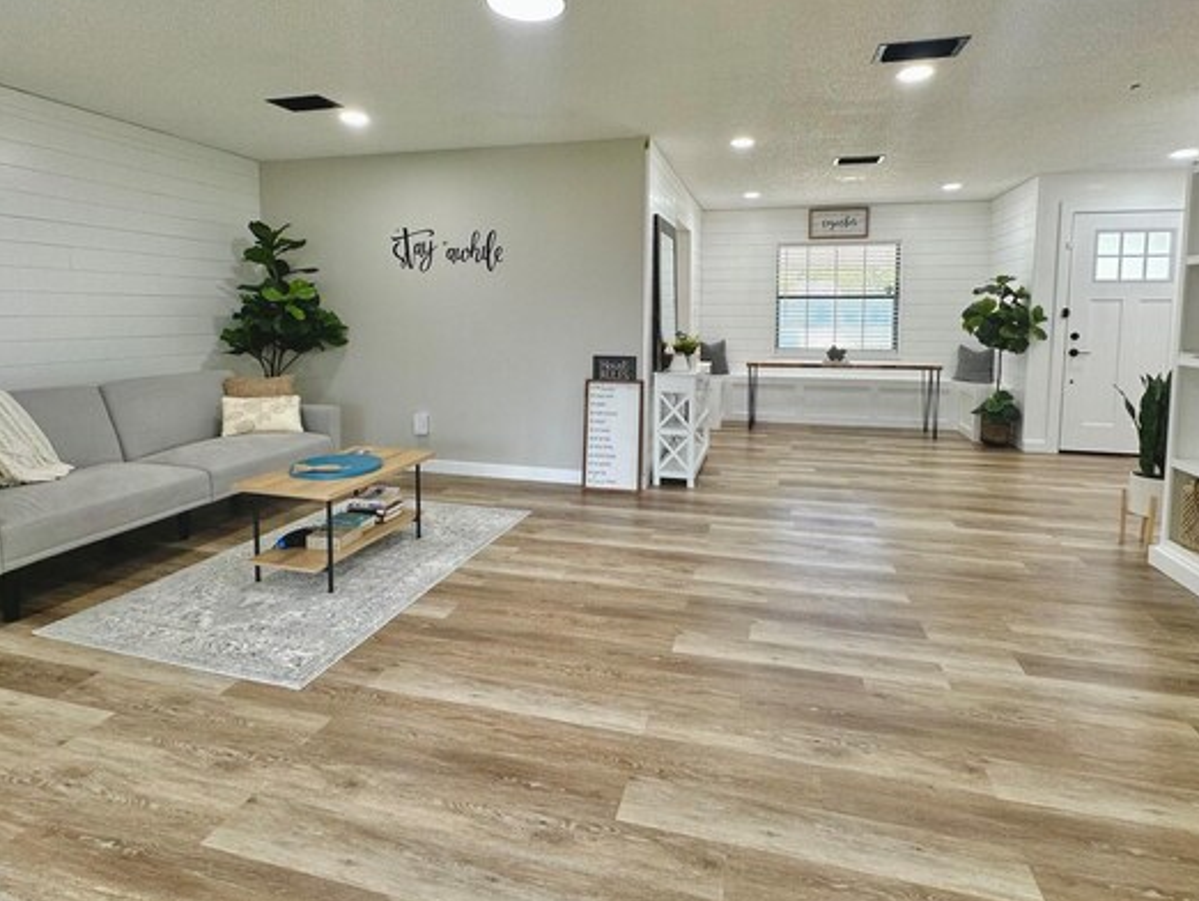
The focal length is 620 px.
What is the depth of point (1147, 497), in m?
3.46
